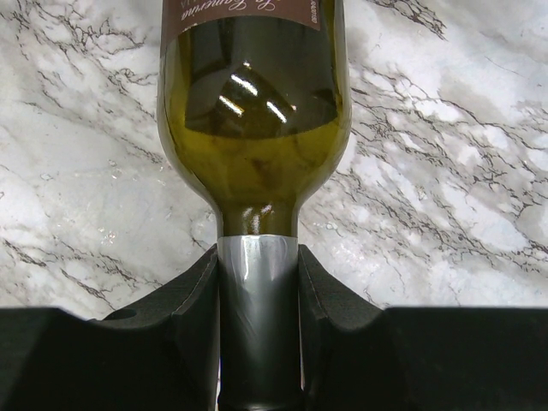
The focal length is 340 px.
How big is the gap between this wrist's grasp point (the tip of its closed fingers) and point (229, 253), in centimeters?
3.7

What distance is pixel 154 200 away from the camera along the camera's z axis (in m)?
0.23

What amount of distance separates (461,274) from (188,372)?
216 millimetres

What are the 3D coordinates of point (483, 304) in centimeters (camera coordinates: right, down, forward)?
(14.6, 6.7, 23.6)

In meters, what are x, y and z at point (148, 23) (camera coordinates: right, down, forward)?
(-0.090, -0.130, 0.232)

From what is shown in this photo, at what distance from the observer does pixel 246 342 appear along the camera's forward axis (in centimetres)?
10.7

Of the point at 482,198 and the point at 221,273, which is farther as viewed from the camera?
the point at 482,198

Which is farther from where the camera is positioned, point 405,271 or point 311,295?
point 405,271

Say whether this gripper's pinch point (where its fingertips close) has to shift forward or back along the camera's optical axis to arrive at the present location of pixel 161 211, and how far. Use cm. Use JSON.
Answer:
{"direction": "forward", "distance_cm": 7.7}

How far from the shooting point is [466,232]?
23.8cm

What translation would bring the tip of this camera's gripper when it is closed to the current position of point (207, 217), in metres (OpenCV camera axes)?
(-0.040, -0.014, 0.078)

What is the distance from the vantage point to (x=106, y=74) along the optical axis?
0.23 metres

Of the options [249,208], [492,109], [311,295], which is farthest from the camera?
[492,109]

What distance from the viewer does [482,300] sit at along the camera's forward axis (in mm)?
236

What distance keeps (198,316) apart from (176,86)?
0.07 metres

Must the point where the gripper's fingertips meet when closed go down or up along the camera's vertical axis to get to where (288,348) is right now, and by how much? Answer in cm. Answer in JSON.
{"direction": "down", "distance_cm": 2.7}

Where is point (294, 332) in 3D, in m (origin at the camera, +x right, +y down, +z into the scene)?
(0.006, 0.041, 0.113)

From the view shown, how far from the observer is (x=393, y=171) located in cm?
23.7

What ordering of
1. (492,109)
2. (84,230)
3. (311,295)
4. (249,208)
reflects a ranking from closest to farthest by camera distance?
1. (311,295)
2. (249,208)
3. (84,230)
4. (492,109)

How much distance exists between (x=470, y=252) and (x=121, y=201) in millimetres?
246

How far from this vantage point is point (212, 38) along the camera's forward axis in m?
0.10

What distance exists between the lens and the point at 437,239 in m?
0.24

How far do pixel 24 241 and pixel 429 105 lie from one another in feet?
0.97

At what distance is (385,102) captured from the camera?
24.0cm

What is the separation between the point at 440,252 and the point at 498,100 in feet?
0.40

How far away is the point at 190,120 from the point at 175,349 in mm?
66

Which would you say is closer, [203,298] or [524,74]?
[203,298]
